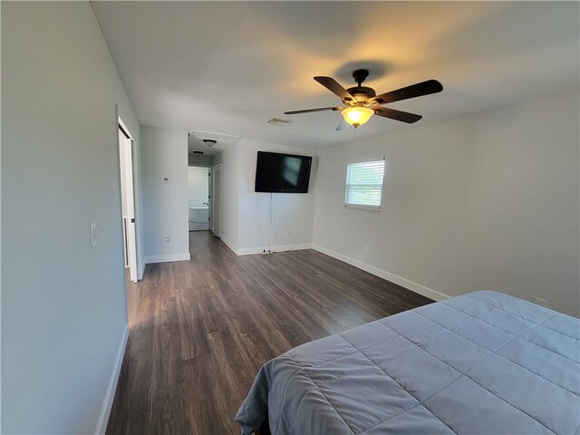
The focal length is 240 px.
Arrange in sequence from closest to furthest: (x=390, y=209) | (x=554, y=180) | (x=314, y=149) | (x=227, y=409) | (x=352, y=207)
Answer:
(x=227, y=409) < (x=554, y=180) < (x=390, y=209) < (x=352, y=207) < (x=314, y=149)

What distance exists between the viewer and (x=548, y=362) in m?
1.15

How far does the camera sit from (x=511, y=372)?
42.5 inches

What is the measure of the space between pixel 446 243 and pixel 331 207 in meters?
2.48

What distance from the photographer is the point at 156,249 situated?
14.5ft

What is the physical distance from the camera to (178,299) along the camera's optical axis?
3068 mm

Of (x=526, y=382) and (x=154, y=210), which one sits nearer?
(x=526, y=382)

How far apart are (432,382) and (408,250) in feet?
9.61

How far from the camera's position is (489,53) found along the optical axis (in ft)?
5.40

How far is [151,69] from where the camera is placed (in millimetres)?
2025

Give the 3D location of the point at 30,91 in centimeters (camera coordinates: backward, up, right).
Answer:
(-75, 39, -80)

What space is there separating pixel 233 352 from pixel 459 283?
283 centimetres

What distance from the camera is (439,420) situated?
854mm

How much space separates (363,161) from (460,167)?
1.66m

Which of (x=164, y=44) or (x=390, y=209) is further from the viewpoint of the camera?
(x=390, y=209)

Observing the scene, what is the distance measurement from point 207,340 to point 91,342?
1.17 meters

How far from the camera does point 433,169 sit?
335 cm

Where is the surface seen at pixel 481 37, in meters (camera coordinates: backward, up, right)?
(-1.49, 1.11, 1.18)

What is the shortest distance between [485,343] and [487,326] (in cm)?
21

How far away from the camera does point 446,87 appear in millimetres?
2186

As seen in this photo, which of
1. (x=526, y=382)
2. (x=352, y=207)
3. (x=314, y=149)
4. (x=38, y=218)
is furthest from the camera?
(x=314, y=149)

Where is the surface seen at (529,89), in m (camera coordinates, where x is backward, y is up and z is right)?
(-2.19, 1.16, 2.17)

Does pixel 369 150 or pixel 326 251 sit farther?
pixel 326 251
